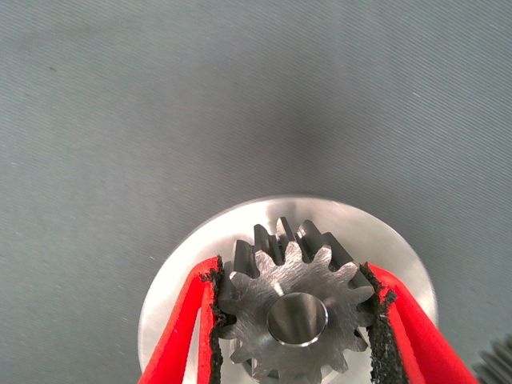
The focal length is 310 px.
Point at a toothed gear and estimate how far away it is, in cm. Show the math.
Location: (285, 263)
Opposite edges: (220, 293), (358, 309)
Span in the image = sqrt((358 - 220)^2 + (309 - 293)^2) = 139 px
Physical span: about 3.6 cm
Depth = focal length * physical span / span in the image = 310 * 3.6 / 139 = 8.0 cm
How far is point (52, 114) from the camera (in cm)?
11.6
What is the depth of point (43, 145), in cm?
11.9
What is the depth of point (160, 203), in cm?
12.7
